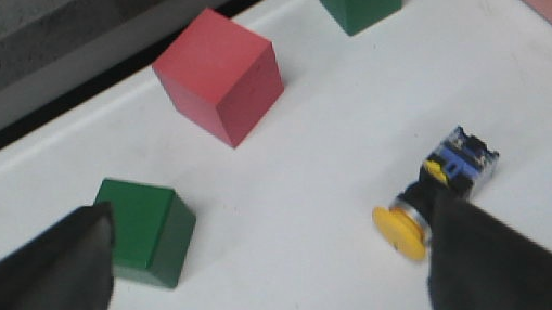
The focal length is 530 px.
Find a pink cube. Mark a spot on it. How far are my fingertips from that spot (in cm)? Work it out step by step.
Where the fingertips would meet: pixel (265, 267), depth ≈ 11.6 cm
Pink cube: pixel (219, 77), depth ≈ 33.7 cm
Ahead = object depth − fingertip depth = 33.7 − 11.6 = 22.1 cm
Right of the fingertips ≈ -3.0 cm
Down from the fingertips ≈ -5.7 cm
Total distance = √(ahead² + right² + down²) = √(22.1² + (-3.0)² + (-5.7)²) = 23.0 cm
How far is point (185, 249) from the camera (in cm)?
34.2
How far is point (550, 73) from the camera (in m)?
0.362
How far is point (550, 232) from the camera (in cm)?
31.2
